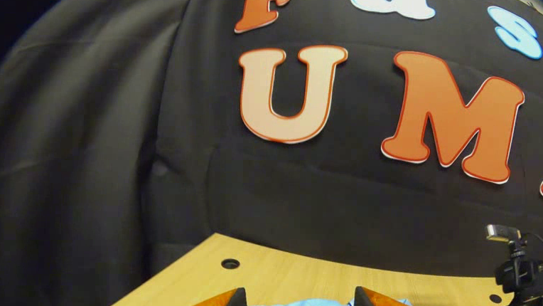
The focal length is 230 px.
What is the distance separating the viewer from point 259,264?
587 mm

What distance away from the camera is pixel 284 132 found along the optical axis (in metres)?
0.633

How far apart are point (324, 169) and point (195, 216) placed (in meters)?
0.517

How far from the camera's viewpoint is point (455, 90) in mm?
413

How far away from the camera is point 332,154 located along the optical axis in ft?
1.921

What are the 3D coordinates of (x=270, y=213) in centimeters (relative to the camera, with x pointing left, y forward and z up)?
(0.6, 69.7, -21.5)

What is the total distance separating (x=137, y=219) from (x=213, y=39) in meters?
0.748

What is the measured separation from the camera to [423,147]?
47.6cm

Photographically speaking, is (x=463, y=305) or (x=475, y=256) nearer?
(x=463, y=305)

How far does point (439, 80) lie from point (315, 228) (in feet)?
1.966

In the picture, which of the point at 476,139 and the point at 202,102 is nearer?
the point at 476,139

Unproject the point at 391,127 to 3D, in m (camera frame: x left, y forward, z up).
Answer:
(-0.294, 0.509, 0.083)

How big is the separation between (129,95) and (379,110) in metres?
0.772

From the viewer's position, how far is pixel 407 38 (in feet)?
1.478

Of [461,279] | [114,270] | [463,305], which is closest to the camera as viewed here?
[463,305]

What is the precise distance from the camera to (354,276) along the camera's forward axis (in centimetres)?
52.3

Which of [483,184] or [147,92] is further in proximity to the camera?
[147,92]

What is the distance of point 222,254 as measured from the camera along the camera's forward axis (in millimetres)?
631

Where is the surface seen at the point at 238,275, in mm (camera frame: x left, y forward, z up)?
(100, 526, -365)

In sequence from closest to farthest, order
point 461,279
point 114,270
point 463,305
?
point 463,305, point 461,279, point 114,270

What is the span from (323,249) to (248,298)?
316mm

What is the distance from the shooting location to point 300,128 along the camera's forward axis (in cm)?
61.2

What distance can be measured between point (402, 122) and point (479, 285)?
25.05 inches
